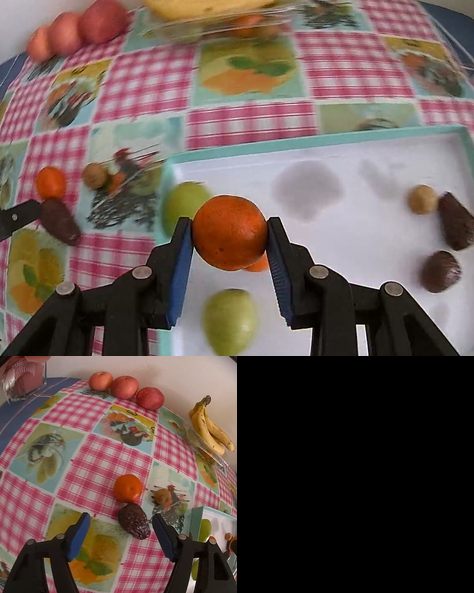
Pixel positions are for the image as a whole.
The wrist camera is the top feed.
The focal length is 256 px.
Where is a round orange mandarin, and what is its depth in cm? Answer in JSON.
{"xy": [230, 233], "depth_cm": 10.5}
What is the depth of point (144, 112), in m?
0.262
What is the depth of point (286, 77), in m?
0.251
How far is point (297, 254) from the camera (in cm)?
9.2
